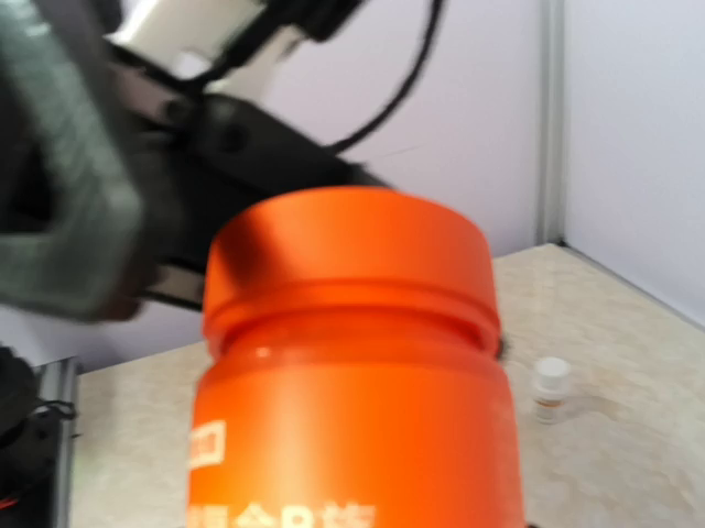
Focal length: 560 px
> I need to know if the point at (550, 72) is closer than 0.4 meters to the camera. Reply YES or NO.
NO
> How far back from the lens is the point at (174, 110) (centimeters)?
I'd estimate 14.3 centimeters.
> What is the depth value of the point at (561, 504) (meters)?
Looks like 0.422 meters.
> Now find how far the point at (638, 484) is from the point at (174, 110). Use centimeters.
Looks like 46.6 centimeters.
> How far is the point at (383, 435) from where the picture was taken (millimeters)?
Close to 61 millimeters.
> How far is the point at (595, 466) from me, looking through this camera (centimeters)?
45.1 centimeters.
